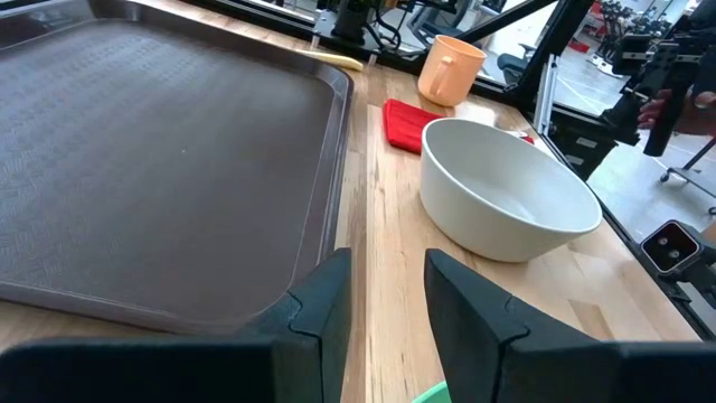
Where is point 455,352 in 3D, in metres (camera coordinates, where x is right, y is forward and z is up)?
(0.021, 0.080, -0.033)

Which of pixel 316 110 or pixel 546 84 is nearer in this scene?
pixel 316 110

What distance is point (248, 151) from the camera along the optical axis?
0.340m

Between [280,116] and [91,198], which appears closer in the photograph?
[91,198]

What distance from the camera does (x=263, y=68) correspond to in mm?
503

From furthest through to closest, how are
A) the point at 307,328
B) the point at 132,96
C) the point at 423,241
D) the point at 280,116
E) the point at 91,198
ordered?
the point at 280,116
the point at 132,96
the point at 423,241
the point at 91,198
the point at 307,328

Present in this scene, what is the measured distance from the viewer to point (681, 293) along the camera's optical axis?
14.04 inches

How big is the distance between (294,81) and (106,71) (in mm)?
218

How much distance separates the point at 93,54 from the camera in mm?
395

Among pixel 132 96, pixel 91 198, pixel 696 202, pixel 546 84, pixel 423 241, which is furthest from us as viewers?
pixel 696 202

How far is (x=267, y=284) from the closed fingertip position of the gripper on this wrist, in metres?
0.144

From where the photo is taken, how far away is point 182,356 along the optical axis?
35 millimetres

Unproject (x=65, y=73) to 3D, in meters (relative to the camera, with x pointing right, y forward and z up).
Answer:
(-0.289, 0.350, 0.128)

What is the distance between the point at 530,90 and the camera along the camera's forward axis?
721 mm

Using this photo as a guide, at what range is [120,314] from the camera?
0.611 ft

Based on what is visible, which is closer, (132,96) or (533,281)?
(533,281)

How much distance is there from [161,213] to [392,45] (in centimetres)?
58.7

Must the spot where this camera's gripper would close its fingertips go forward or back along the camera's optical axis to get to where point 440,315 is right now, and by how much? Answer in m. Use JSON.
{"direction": "back", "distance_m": 0.020}

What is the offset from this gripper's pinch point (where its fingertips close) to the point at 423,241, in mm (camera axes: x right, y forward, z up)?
(45, 206, -13)

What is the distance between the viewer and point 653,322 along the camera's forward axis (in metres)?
0.321

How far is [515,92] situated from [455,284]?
754mm

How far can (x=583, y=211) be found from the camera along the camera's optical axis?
322mm

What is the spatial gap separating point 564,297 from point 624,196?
2487mm

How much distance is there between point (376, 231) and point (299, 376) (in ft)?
0.851

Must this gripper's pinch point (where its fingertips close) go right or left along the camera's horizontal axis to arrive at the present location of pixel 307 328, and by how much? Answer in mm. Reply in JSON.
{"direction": "left", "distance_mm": 19}

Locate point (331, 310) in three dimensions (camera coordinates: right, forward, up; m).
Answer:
(-0.006, 0.070, -0.020)

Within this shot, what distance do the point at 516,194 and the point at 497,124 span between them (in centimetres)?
27.0
